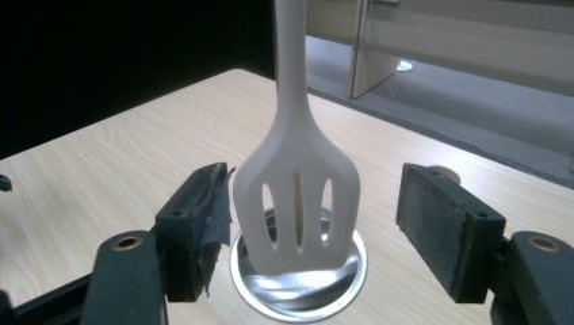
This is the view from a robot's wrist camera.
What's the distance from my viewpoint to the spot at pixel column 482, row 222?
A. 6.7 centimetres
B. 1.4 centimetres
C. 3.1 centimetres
A
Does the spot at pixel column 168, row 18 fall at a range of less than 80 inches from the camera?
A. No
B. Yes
B
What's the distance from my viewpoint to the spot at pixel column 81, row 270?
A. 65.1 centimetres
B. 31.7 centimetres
B
